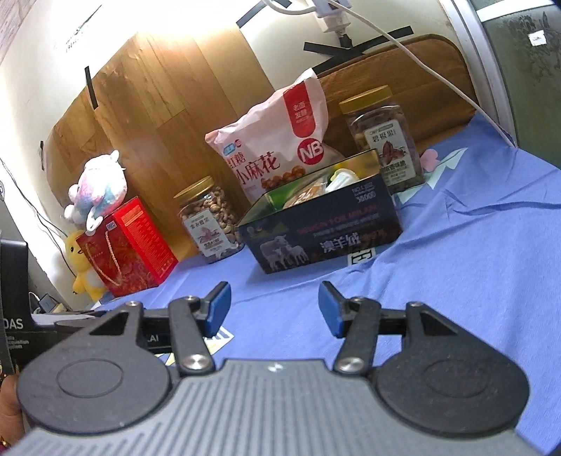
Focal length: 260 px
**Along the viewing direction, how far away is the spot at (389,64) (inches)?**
Estimated at 14.4 in.

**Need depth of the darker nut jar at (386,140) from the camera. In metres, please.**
0.347 m, roughly.

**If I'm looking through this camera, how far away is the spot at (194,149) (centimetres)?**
Roughly 51.3 cm from the viewpoint.

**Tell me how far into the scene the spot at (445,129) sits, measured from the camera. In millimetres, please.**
Depth: 400 mm.

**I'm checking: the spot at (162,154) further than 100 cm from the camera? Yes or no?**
No

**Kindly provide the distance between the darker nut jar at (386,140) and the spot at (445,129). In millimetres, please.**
About 184 mm apart.

